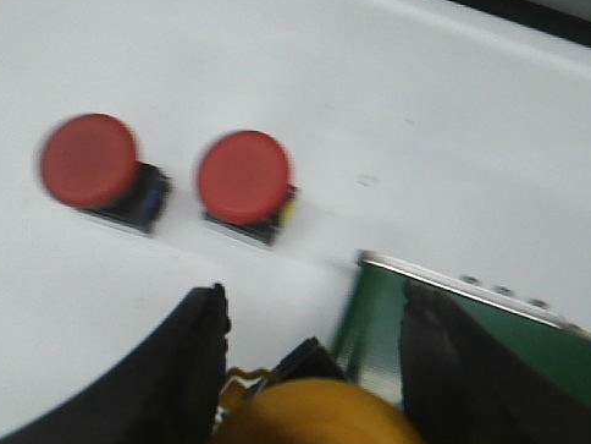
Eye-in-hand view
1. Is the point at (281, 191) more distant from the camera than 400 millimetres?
no
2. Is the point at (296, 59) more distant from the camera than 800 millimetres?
no
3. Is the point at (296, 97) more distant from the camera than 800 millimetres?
no
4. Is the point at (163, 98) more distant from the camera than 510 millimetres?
no
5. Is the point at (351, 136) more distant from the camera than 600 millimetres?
no
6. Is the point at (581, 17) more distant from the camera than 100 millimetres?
yes
